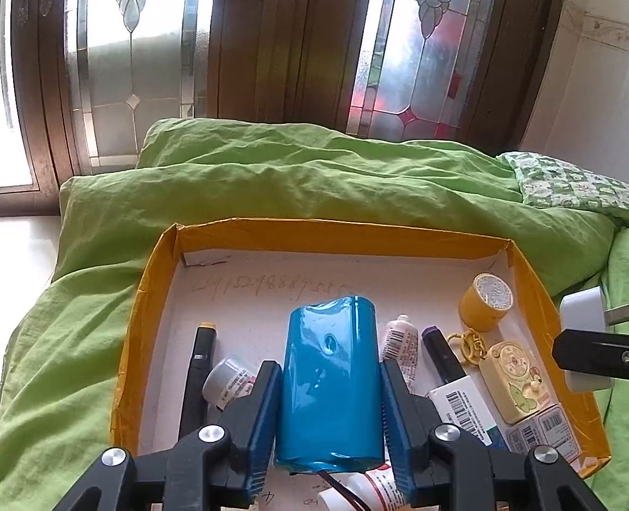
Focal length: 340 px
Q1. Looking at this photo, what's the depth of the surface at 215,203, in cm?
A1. Looks like 28.1 cm.

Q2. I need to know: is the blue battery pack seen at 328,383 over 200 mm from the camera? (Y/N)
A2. N

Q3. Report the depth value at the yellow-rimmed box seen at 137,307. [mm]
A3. The camera is 187 mm from the yellow-rimmed box seen at 137,307.

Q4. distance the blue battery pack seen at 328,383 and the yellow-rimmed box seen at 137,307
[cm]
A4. Somewhere around 14.3 cm.

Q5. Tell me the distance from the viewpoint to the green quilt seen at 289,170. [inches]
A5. The green quilt seen at 289,170 sits about 12.2 in away.

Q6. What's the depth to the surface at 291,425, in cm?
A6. Its depth is about 9.6 cm.

